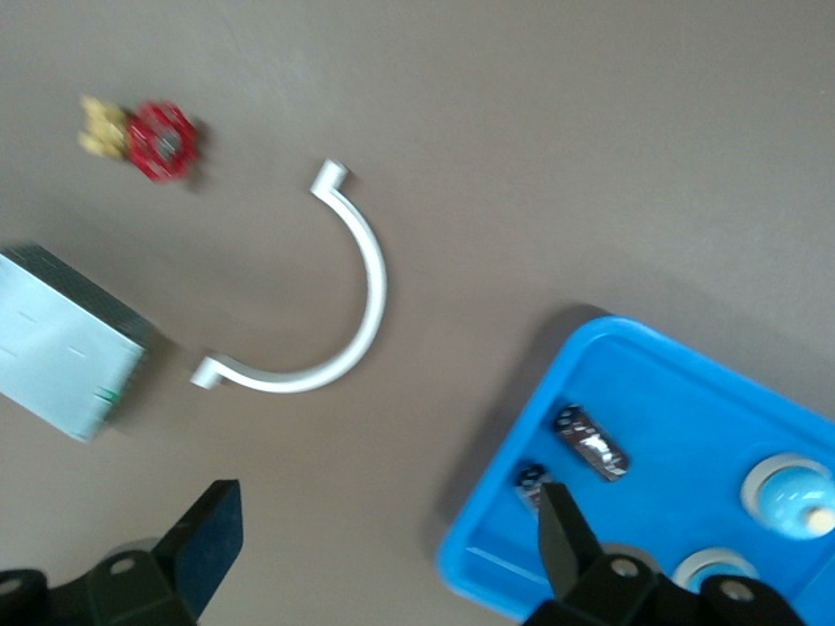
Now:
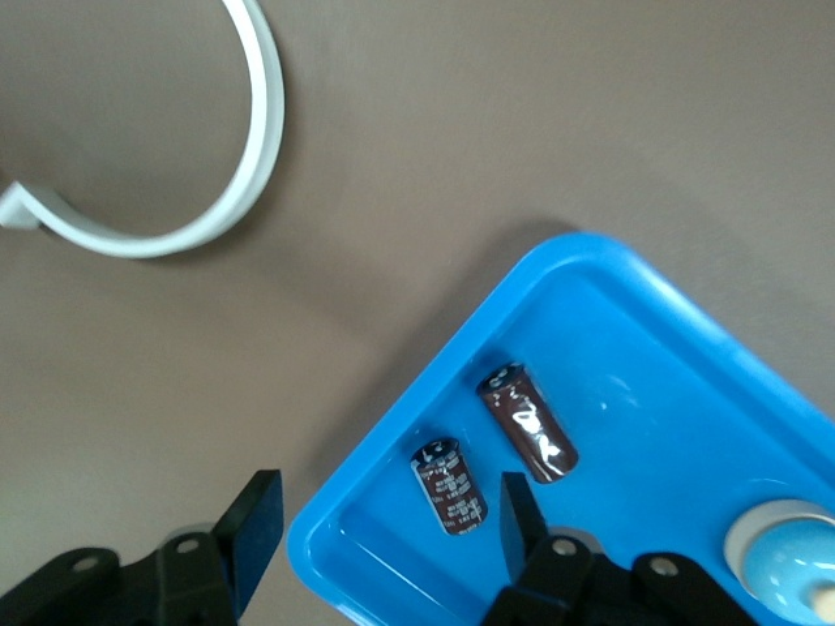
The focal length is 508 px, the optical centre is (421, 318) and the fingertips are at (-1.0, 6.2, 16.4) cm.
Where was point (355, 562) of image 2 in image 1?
[485, 568]
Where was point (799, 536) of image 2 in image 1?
[792, 479]
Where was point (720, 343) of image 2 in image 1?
[707, 366]
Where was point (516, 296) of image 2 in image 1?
[567, 365]
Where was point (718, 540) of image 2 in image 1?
[738, 491]
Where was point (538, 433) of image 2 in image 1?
[601, 449]
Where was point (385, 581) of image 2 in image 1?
[508, 576]
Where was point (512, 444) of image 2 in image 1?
[584, 459]
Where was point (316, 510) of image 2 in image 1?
[453, 538]
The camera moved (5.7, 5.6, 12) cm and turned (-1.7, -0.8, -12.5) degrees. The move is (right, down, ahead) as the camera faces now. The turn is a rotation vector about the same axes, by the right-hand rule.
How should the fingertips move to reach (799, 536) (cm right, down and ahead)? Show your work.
Match in image 1: (792, 479)
Lens distortion: small
Without the rotation = (792, 479) rotated by (1.7, 0.8, 12.5) degrees = (757, 541)
Disparity in x = 757 - 799 = -42 px
Pixels from centre = 757 - 421 = 336 px
Depth = (focal length × move right - pixels from centre × move ahead) / disparity = (508 × 5.7 - 336 × 12) / (-42) = (2895.6 - 4032) / (-42) = -1136.4 / (-42) = 27.1 cm
Right of the camera ≈ 20.4 cm
Down from the camera ≈ 11.8 cm
Offset = (right, down, depth) - fingertips = (20.4, 11.8, 27.1) - (-1.0, 6.2, 16.4) = (21.4, 5.6, 10.7) cm
Between the fingers? no
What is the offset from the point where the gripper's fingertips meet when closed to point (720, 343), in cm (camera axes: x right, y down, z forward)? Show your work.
Match in image 1: (707, 366)
Lens distortion: small
Without the rotation = (707, 366) rotated by (1.7, 0.8, 12.5) degrees = (699, 413)
Disparity in y = 413 - 343 = 70 px
Pixels from centre = 413 - 318 = 95 px
Depth = (focal length × move down - pixels from centre × move ahead) / disparity = (508 × 5.6 - 95 × 12) / 70 = (2844.8 - 1140) / 70 = 1704.8 / 70 = 24.4 cm
Right of the camera ≈ 14.6 cm
Down from the camera ≈ 1.2 cm
Offset = (right, down, depth) - fingertips = (14.6, 1.2, 24.4) - (-1.0, 6.2, 16.4) = (15.6, -5.0, 8.0) cm
Between the fingers? no
